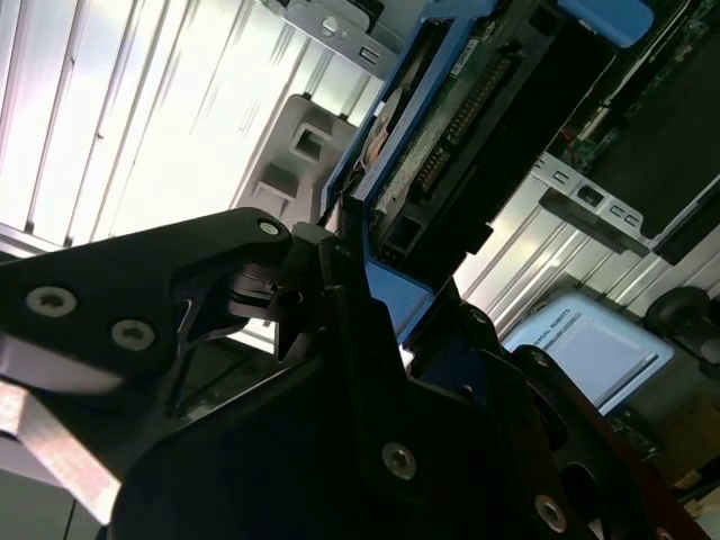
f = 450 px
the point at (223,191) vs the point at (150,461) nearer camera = point at (150,461)
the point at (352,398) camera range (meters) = 0.073
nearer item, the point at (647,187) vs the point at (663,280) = point at (647,187)
